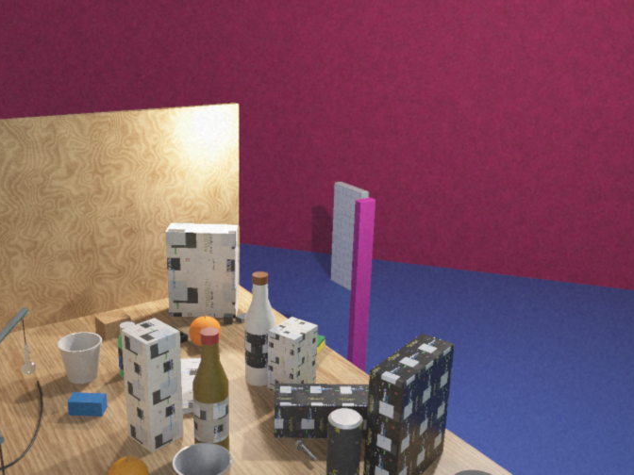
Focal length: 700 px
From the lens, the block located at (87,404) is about 1.28 meters away.
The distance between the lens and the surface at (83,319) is 1.67 meters.
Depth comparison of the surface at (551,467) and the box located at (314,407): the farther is the surface at (551,467).
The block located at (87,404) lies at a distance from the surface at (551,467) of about 1.89 meters.
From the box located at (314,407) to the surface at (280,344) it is 0.17 meters.
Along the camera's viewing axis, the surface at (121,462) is 1.08 meters out.
